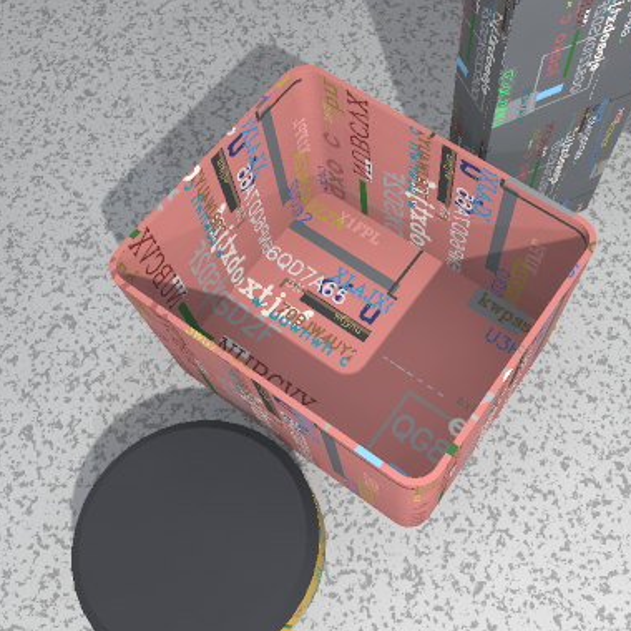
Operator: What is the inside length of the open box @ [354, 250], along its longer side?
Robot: Around 12.2 cm
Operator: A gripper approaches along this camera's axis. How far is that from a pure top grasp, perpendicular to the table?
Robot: Around 25 degrees
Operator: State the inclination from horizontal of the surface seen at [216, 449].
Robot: Around 0 degrees
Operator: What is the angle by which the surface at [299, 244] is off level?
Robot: Around 0 degrees
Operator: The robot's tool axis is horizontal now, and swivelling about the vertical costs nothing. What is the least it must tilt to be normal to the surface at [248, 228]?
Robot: Around 0 degrees
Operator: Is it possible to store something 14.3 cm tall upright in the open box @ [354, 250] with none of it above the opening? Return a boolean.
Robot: False
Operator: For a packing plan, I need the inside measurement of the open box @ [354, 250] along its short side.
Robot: Around 10.2 cm
